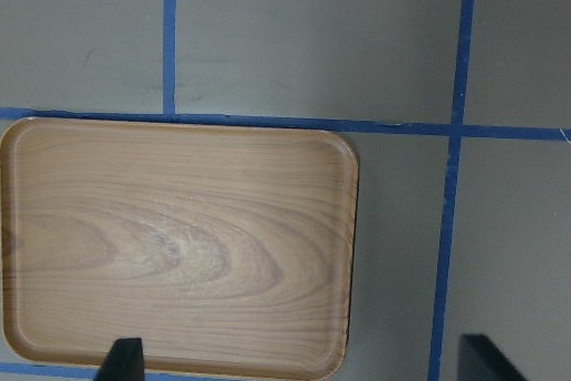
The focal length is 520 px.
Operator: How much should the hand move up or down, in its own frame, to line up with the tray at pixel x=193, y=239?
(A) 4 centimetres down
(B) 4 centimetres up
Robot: A
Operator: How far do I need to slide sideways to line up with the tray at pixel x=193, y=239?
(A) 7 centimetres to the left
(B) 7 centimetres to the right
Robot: A
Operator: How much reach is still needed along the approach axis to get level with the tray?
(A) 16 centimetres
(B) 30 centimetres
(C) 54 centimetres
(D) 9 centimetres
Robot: B
